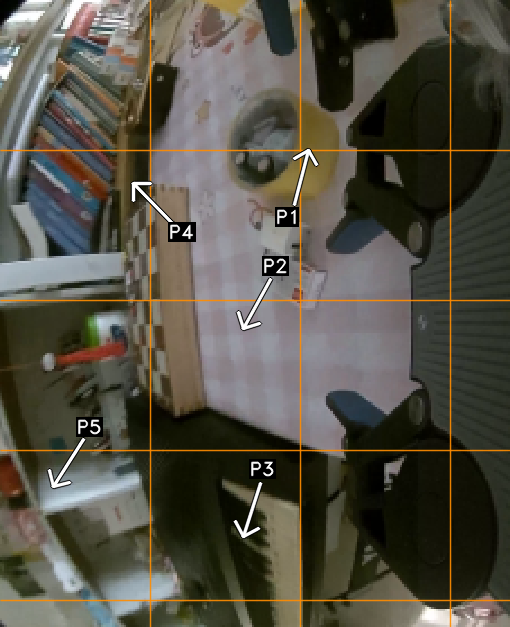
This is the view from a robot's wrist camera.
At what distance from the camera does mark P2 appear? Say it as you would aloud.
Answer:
Twenty-nine centimetres
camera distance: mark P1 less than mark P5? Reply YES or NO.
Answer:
YES
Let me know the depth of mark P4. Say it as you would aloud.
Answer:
Forty-five centimetres
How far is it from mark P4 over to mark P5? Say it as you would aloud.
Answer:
Sixty-three centimetres
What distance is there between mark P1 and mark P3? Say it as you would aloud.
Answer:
Forty-three centimetres
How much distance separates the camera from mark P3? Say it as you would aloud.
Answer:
Thirty-two centimetres
